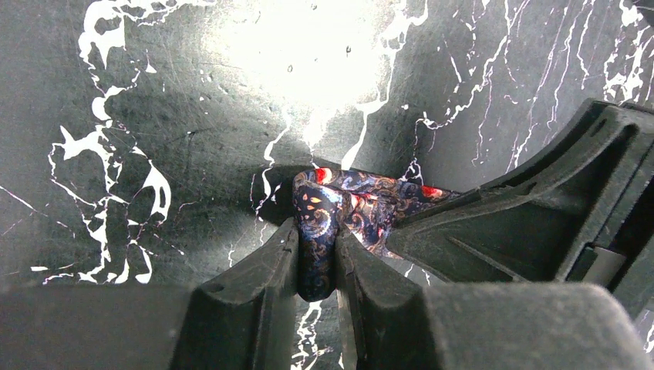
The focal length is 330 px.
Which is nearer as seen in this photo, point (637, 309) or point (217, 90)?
point (637, 309)

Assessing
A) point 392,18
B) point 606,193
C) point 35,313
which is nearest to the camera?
point 35,313

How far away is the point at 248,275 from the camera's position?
0.08m

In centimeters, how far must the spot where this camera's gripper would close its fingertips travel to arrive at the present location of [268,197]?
4.7

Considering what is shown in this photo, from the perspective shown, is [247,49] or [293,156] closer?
[247,49]

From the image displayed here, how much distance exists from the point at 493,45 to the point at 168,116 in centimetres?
19.8

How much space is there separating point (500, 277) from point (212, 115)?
6.28 inches

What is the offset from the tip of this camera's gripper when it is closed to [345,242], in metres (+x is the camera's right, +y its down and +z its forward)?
(0.011, 0.001, -0.035)

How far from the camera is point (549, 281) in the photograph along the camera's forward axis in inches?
5.47

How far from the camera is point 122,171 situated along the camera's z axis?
0.519ft

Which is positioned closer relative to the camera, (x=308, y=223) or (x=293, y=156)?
(x=308, y=223)

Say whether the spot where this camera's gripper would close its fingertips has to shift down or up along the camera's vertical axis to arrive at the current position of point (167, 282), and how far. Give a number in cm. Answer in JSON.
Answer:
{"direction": "down", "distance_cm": 3.4}

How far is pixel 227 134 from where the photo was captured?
0.17 meters

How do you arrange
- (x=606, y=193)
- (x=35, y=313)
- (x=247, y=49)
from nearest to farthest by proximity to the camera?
(x=35, y=313) → (x=606, y=193) → (x=247, y=49)

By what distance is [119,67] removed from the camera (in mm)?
147

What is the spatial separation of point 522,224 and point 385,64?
11.0 centimetres

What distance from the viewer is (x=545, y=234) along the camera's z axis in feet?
0.47

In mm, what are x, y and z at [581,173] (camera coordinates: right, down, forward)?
(99, -5, 125)

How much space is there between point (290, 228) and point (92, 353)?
0.10 m

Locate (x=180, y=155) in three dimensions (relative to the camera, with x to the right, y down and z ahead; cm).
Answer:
(-7.0, -1.6, 16.5)

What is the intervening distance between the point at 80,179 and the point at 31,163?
0.02 metres

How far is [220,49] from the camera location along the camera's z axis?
15.9cm

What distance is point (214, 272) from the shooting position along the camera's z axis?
0.19 m

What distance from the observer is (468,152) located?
226 millimetres

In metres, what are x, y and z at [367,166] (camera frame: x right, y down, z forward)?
(0.028, -0.013, 0.201)

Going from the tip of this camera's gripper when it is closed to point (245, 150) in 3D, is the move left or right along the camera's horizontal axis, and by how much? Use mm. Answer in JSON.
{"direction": "left", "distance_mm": 37}

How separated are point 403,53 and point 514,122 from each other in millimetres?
103
